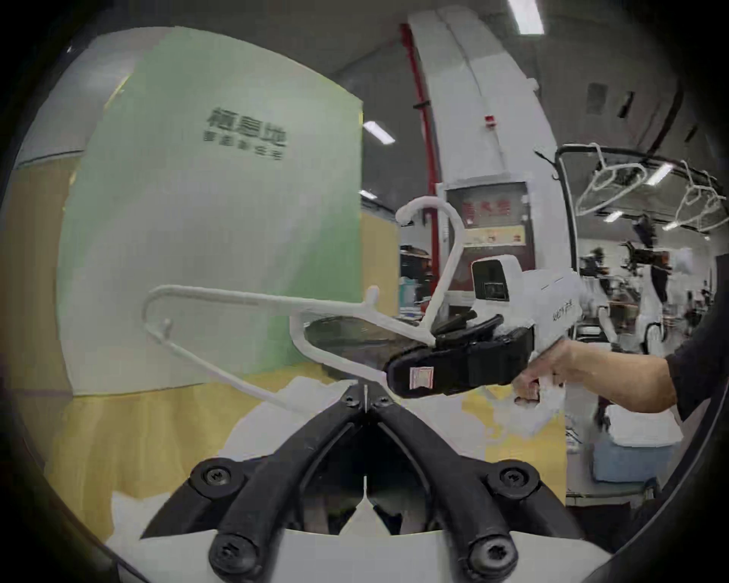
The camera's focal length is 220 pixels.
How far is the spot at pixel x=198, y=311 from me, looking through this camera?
475 millimeters

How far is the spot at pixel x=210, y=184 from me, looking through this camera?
478 millimeters

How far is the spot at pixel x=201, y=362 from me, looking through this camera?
473 millimeters

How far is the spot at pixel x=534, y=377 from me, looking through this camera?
174 millimeters

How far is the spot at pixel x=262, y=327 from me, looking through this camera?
631 millimeters

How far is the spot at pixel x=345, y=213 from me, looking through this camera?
901 millimeters

